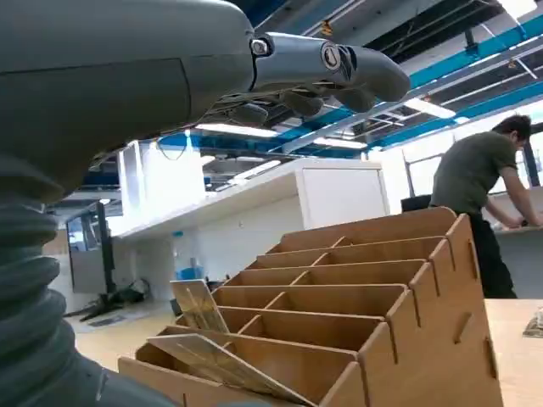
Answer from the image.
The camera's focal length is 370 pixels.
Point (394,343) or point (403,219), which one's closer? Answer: Point (394,343)
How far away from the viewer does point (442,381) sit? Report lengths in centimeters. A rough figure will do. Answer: About 18 centimeters
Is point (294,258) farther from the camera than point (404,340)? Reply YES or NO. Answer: YES
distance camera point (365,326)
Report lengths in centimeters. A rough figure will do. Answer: About 18 centimeters
